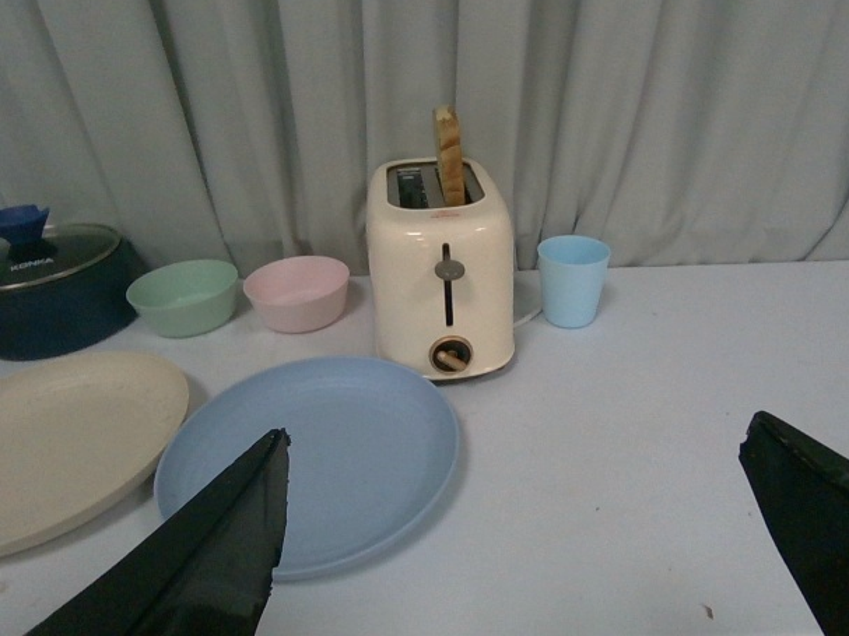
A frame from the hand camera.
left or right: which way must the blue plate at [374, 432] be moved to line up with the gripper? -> right
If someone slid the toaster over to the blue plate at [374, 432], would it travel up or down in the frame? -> down
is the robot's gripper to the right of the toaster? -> yes
